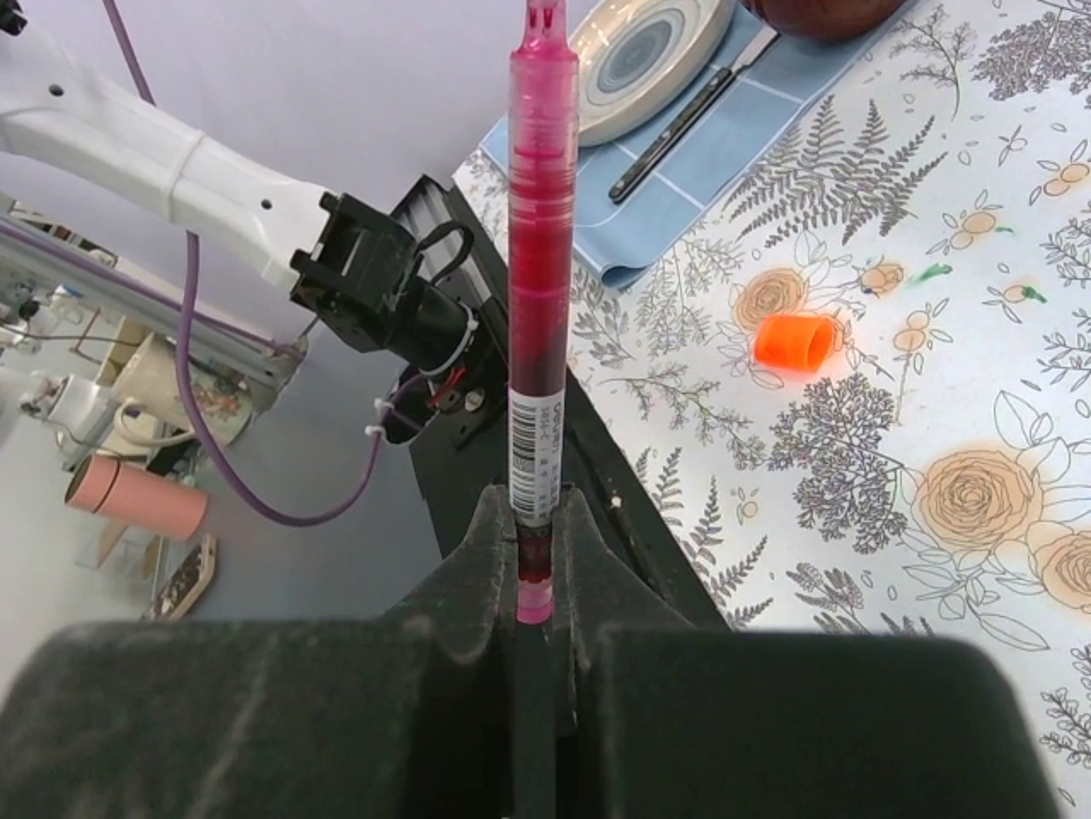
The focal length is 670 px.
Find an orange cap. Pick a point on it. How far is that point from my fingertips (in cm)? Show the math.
Where the fingertips would meet: at (539, 503), depth ~ 14.9 cm
Orange cap: at (793, 342), depth ~ 31.6 cm
Ahead = object depth - fingertip depth = 31.6 - 14.9 = 16.7 cm
Right of the fingertips ~ 11.8 cm
Down from the fingertips ~ -5.5 cm
Distance = sqrt(ahead**2 + right**2 + down**2) = sqrt(16.7**2 + 11.8**2 + (-5.5)**2) = 21.2 cm
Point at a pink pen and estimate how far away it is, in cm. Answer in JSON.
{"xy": [542, 118], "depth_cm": 9.0}
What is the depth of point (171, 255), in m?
0.727
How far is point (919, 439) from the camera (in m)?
0.270
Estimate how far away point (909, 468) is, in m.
0.268
